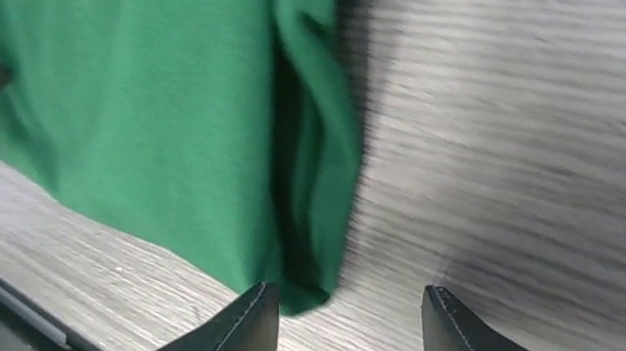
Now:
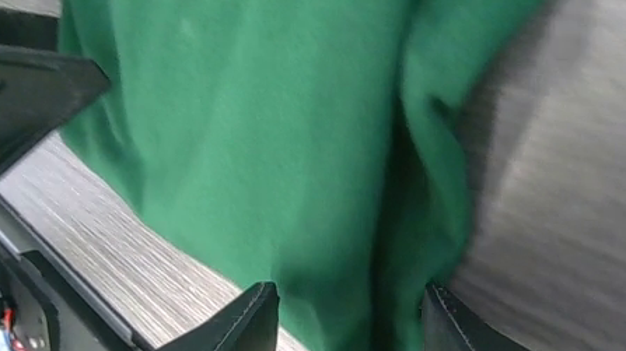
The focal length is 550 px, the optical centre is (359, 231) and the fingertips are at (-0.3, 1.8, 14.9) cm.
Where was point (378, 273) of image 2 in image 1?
[285, 203]
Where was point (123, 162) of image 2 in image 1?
[34, 147]
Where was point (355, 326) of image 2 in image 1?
[268, 257]
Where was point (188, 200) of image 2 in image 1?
[102, 165]
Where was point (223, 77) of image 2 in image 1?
[116, 30]
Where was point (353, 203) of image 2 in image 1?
[248, 129]
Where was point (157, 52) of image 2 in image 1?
[54, 25]
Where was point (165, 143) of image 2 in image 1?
[72, 115]
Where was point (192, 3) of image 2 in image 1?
out of view
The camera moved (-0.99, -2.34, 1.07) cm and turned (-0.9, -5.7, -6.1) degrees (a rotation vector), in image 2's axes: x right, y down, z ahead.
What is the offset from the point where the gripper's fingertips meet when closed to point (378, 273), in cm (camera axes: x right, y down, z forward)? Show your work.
In image 1: (285, 203)
Lens distortion: small
Corrected for the turn = (285, 203) rotated by (0.9, 5.7, 6.1) degrees = (344, 190)
Shift in y = 190 - 273 = -83 px
Pixels from centre = 190 - 231 = -41 px
Depth = (focal length × move down - pixels from centre × move ahead) / shift = (550 × (-2.34) - (-41) × 1.07) / (-83) = (-1287 - (-43.87)) / (-83) = -1243.13 / (-83) = 15.0 cm
Right of the camera = (x - centre x) × depth / focal length = (378 - 359) × 15.0 / 550 = 0.5 cm
Down from the camera = (y - centre y) × depth / focal length = (273 - 231) × 15.0 / 550 = 1.1 cm
From the fingertips = (right, down, depth) - fingertips = (0.5, 1.1, 15.0) - (-0.3, 1.8, 14.9) = (0.8, -0.7, 0.1) cm
Between the fingers? maybe
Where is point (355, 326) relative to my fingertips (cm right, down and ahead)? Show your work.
In image 1: (268, 257)
Lens distortion: small
Corrected for the turn = (268, 257) rotated by (0.9, 5.7, 6.1) degrees = (322, 241)
Shift in y = 241 - 326 = -85 px
Pixels from centre = 241 - 231 = 10 px
Depth = (focal length × move down - pixels from centre × move ahead) / shift = (550 × (-2.34) - 10 × 1.07) / (-85) = (-1287 - 10.7) / (-85) = -1297.7 / (-85) = 15.3 cm
Right of the camera = (x - centre x) × depth / focal length = (355 - 359) × 15.3 / 550 = -0.1 cm
Down from the camera = (y - centre y) × depth / focal length = (326 - 231) × 15.3 / 550 = 2.6 cm
From the fingertips = (right, down, depth) - fingertips = (-0.1, 2.6, 15.3) - (-0.3, 1.8, 14.9) = (0.2, 0.8, 0.4) cm
Between the fingers? yes
